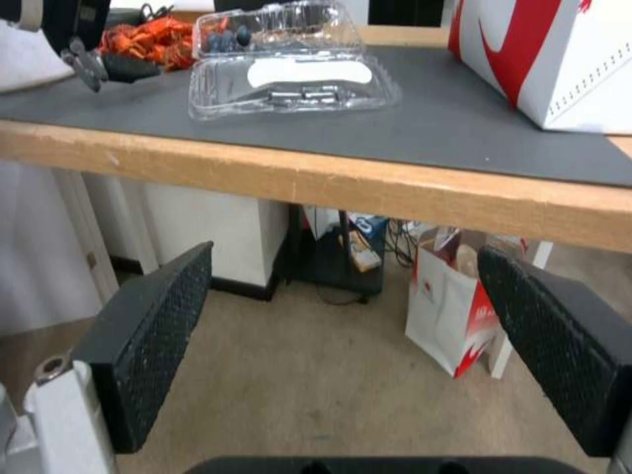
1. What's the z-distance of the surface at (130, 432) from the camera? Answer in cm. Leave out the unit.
6.6
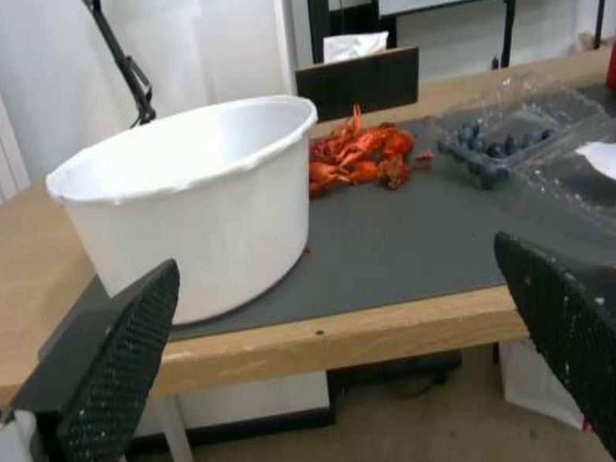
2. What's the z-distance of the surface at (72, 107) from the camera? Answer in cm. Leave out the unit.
85.6
